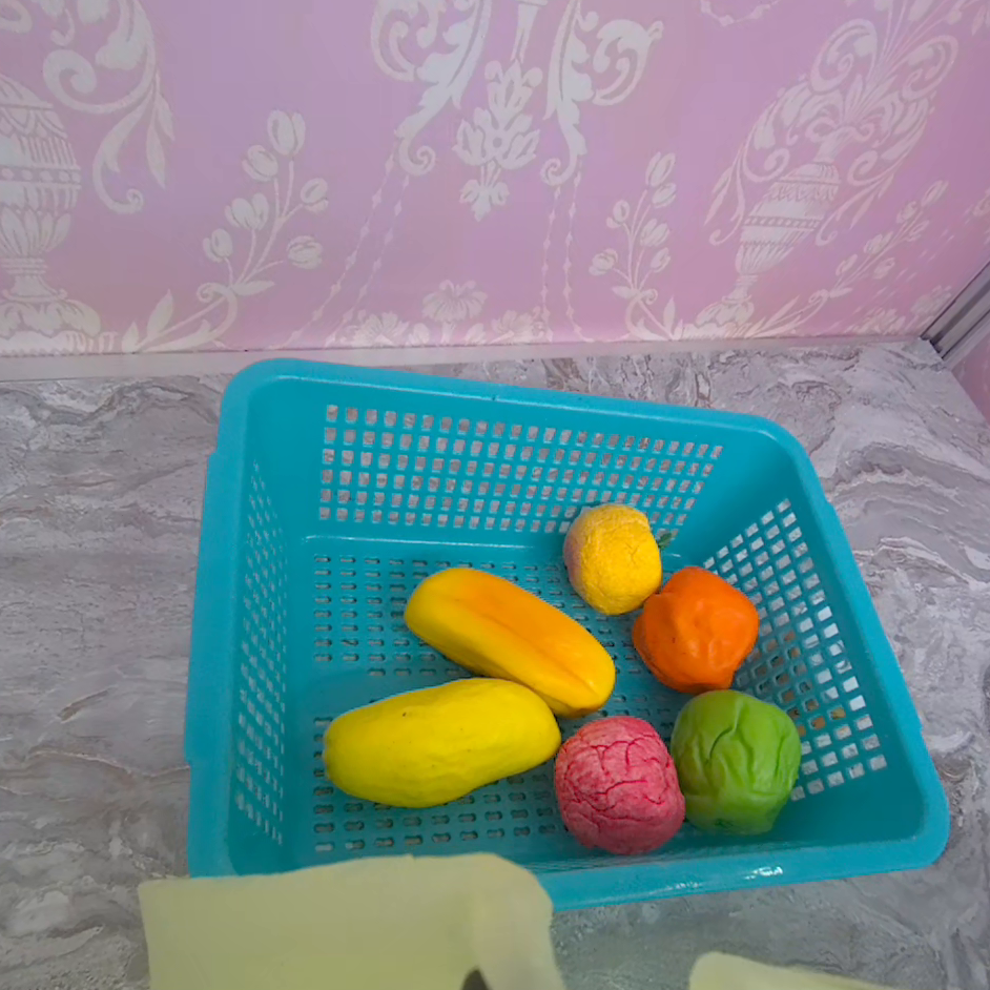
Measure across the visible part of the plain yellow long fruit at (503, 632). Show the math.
Physical size ≈ 12.4 cm
Edges: (417, 589), (612, 688)
Size in the image = √((612 - 417)² + (688 - 589)²) = 219 px
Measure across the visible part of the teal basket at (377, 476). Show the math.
Physical size ≈ 35.9 cm
Edges: (195, 614), (902, 678)
Size in the image = √((902 - 195)² + (678 - 614)²) = 710 px
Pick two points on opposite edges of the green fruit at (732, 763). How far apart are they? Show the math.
Physical size ≈ 7.2 cm
Edges: (713, 831), (751, 698)
Size in the image = √((751 - 713)² + (831 - 698)²) = 138 px
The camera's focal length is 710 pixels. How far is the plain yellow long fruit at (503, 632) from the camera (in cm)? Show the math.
Distance = focal length × physical size / size in the image = 710 × 12.4 / 219 = 40.2 cm
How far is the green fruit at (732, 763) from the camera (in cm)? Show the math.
Distance = focal length × physical size / size in the image = 710 × 7.2 / 138 = 37.0 cm
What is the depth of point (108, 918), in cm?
32.5
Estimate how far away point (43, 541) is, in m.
0.40
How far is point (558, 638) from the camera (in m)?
0.40
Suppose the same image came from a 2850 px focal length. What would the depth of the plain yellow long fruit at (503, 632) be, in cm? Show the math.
Distance = focal length × physical size / size in the image = 2850 × 12.4 / 219 = 161.4 cm
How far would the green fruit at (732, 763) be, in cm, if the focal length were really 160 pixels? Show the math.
Distance = focal length × physical size / size in the image = 160 × 7.2 / 138 = 8.3 cm
